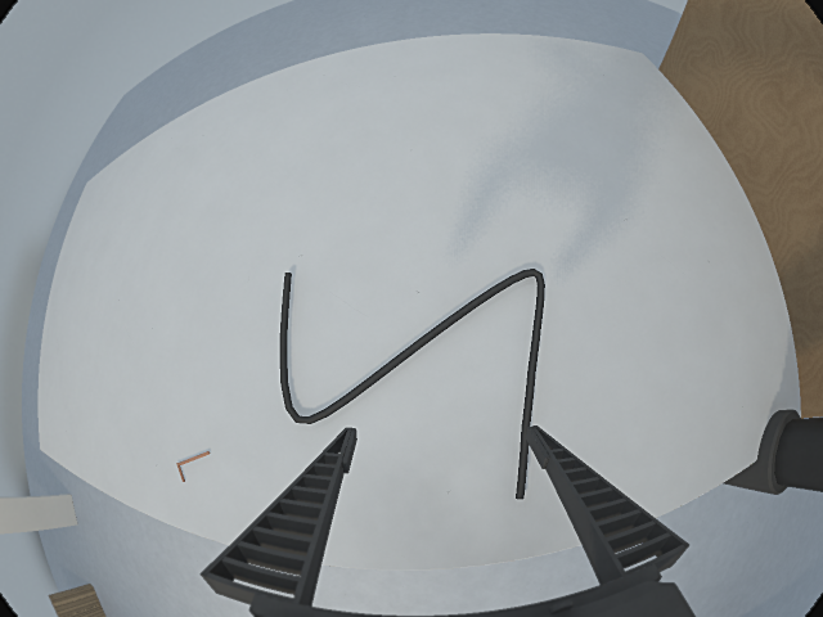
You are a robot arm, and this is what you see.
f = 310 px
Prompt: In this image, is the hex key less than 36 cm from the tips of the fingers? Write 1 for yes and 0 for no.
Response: 1

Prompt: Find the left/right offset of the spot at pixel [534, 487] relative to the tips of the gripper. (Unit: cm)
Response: right 7.0

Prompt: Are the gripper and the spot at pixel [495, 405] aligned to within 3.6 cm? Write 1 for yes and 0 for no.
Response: 0

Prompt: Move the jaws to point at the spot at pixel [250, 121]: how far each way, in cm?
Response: left 22.6; up 25.0

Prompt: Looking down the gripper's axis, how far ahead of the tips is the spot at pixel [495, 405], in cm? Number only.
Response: 6.8

